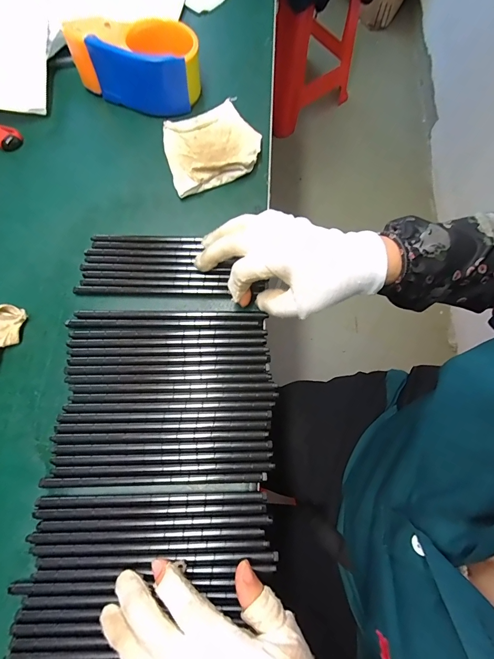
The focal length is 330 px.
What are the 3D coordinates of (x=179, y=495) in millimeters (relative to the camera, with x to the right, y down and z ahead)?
(-52, 127, 255)

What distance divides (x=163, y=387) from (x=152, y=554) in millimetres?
121

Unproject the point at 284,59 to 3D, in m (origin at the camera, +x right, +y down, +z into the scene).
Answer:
(0.134, -0.965, 1.191)

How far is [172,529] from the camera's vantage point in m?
0.247

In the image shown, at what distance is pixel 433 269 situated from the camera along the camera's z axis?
0.261 m

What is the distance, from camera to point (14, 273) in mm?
317

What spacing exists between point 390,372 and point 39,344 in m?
0.435

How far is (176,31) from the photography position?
0.353 m

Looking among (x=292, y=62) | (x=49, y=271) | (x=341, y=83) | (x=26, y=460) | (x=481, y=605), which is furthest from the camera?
(x=341, y=83)

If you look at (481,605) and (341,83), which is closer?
(481,605)

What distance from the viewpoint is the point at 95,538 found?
0.811ft

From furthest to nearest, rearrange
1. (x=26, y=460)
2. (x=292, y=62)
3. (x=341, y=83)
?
(x=341, y=83), (x=292, y=62), (x=26, y=460)

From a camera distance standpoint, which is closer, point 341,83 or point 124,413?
point 124,413

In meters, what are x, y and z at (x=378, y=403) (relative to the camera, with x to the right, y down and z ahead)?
(0.169, 0.095, 0.429)

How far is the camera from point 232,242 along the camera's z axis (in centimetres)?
27.8

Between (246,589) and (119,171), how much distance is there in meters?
0.400

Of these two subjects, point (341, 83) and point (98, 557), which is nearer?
point (98, 557)

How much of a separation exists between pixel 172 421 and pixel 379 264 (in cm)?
20.6

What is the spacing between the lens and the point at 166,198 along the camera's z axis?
0.347 m

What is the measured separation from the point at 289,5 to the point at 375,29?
1.040 metres

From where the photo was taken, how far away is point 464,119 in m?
1.061

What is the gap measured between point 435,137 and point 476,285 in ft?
4.413

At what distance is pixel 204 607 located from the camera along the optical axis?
0.690 feet
